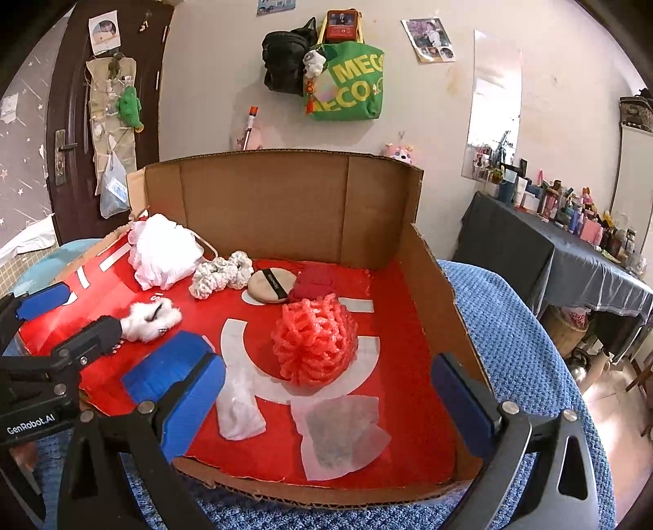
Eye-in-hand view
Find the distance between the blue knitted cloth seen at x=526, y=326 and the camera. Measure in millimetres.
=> 228 millimeters
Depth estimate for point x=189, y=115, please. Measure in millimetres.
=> 1005 millimeters
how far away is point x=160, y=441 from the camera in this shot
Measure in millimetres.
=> 50 millimeters
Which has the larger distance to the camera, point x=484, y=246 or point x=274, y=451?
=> point x=484, y=246
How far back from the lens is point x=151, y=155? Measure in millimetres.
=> 1078 millimeters
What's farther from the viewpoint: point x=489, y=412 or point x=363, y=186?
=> point x=363, y=186
